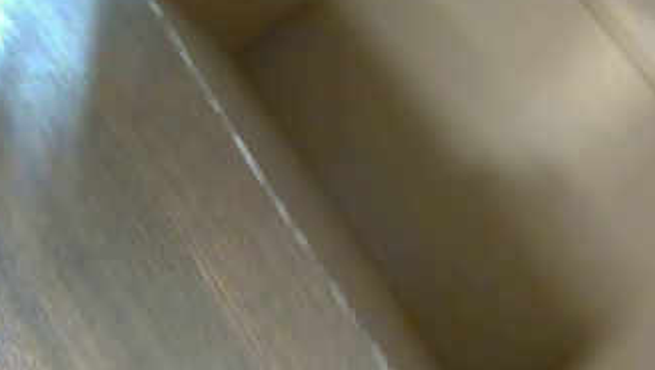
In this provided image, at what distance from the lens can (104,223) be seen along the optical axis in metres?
0.30

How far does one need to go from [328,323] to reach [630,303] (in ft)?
0.39

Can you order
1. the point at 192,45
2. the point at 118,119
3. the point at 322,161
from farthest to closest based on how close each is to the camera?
the point at 118,119 > the point at 322,161 > the point at 192,45

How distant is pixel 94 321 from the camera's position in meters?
0.30

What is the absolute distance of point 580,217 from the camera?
0.26 m

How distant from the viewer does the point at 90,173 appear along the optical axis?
30.4 cm

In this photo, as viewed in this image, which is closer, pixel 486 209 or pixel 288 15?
pixel 486 209

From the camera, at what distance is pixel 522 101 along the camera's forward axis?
265mm

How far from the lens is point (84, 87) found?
12.14 inches

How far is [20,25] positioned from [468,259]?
0.24 m

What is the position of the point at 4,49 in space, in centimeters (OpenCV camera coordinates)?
(-16.1, -6.8, 32.0)

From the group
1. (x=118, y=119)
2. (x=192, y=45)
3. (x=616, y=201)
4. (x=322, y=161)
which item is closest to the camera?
(x=192, y=45)

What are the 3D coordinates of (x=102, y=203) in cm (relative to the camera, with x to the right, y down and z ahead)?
(-10.5, 0.8, 30.1)

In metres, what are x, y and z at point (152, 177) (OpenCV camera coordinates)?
(-0.080, -0.004, 0.297)

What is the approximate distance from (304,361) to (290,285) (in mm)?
32

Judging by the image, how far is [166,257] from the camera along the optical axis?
0.29 metres

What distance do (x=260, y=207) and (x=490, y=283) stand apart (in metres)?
0.10

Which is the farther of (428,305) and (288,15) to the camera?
(288,15)

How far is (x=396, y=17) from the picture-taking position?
0.28m

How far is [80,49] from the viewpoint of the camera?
1.020 ft

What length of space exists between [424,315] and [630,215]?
89 mm

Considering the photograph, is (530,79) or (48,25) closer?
(530,79)

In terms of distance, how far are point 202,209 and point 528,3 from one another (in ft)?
0.54
